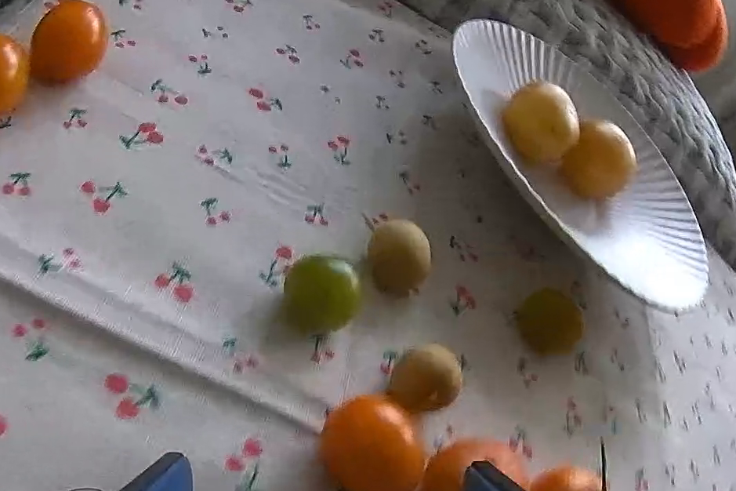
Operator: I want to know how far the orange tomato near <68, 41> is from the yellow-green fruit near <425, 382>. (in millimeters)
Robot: 188 millimeters
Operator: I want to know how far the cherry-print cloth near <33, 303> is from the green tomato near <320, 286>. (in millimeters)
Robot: 94 millimeters
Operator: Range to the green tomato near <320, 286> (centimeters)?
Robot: 19.6 centimeters
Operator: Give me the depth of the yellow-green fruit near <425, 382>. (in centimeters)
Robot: 20.1 centimeters
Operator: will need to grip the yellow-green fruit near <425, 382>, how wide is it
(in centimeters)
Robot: 2.6 centimeters
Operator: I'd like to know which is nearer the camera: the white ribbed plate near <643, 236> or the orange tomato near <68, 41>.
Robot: The orange tomato
